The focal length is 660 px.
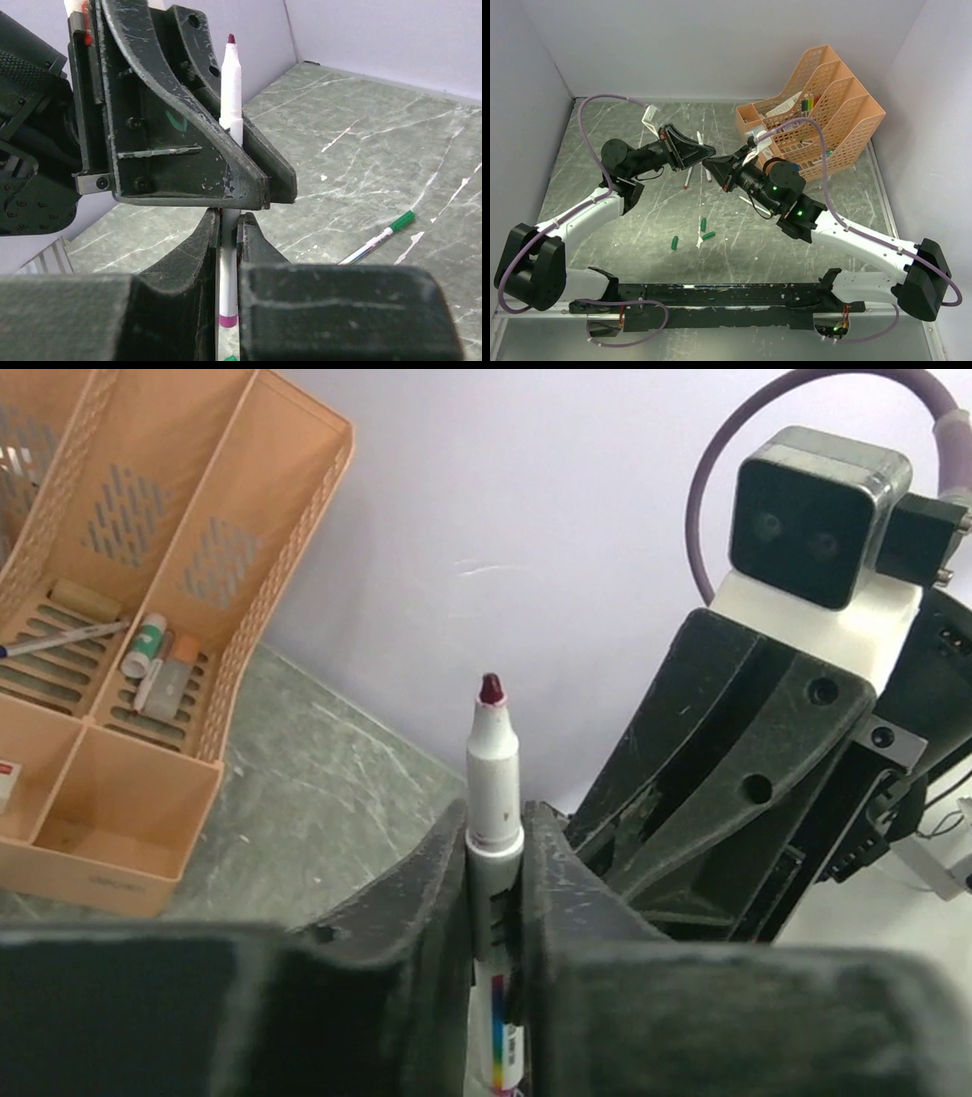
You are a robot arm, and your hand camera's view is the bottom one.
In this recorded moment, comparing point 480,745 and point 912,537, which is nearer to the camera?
point 480,745

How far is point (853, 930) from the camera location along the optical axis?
3.507 ft

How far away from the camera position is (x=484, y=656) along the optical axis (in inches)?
30.88

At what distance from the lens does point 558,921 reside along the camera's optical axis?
7.9 cm

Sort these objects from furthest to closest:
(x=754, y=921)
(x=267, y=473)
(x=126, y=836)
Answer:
(x=267, y=473) → (x=126, y=836) → (x=754, y=921)

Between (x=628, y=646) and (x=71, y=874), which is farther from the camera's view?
(x=628, y=646)

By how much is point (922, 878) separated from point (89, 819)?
91.4cm

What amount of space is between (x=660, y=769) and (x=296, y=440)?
19.92 inches

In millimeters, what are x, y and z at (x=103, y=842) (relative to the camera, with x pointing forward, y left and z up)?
(464, 261, -76)

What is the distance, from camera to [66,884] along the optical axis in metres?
0.413

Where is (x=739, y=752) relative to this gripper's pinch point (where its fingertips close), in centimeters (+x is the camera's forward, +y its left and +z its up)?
(1.8, -6.2, 1.3)

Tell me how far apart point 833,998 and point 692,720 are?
0.153 m

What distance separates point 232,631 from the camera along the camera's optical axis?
0.664 meters

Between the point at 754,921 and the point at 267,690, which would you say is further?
the point at 267,690

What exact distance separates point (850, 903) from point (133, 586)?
3.621ft

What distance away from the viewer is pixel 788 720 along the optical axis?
16.7 cm

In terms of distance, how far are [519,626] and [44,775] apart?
484 mm

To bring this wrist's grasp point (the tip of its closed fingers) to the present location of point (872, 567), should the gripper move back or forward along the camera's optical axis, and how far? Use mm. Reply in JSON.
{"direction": "forward", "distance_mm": 35}

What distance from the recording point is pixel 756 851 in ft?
0.581

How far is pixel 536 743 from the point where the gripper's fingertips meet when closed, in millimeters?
683

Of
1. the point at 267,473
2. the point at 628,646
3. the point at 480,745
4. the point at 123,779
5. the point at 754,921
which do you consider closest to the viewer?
the point at 480,745

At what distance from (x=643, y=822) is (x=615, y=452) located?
591 mm

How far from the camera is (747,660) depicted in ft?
0.592

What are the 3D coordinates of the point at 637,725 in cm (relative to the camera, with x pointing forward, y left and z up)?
(18.1, -4.3, 0.2)

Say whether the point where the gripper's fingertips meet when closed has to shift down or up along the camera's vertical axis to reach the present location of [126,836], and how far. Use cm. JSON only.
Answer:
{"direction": "down", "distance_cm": 5.5}

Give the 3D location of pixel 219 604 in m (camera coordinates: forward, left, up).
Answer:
(0.648, 0.254, 0.123)

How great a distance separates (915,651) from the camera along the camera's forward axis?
8.78 inches
